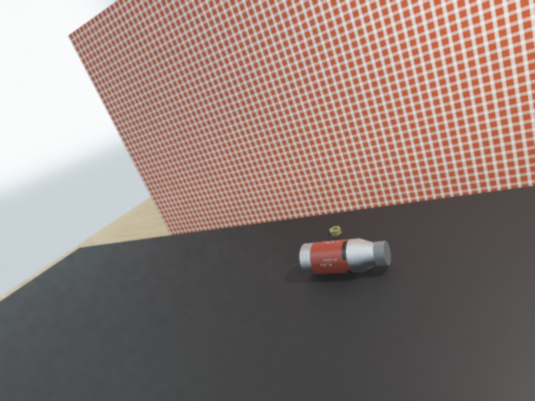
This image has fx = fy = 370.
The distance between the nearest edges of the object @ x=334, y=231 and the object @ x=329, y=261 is 7.1 cm.
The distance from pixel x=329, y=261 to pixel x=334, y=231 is 11.8 cm.
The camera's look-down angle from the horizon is 19 degrees.
